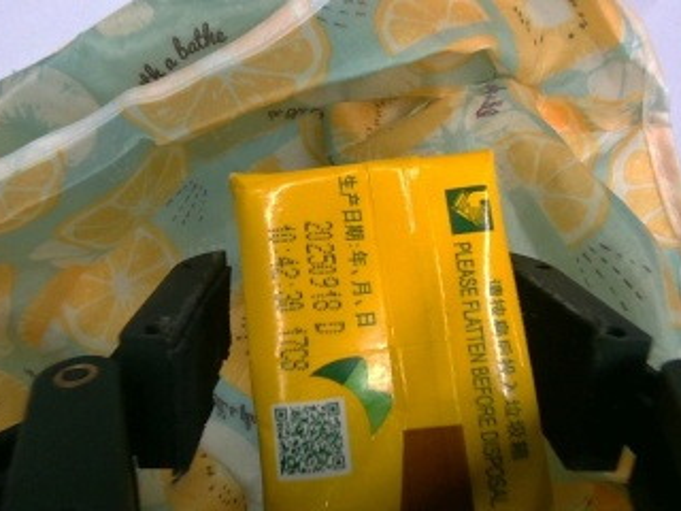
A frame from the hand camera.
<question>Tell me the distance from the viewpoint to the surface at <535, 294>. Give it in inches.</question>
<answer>3.3 inches.</answer>
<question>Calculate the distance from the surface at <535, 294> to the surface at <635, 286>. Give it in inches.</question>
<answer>1.5 inches.</answer>
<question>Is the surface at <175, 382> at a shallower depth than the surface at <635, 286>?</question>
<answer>Yep.</answer>
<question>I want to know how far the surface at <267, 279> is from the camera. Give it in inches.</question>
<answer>2.5 inches.</answer>
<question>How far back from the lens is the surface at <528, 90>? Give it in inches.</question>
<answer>5.8 inches.</answer>
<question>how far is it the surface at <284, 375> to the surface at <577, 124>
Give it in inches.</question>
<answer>5.7 inches.</answer>
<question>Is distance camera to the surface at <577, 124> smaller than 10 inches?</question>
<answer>Yep.</answer>
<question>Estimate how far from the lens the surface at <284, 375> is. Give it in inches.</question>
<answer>2.4 inches.</answer>
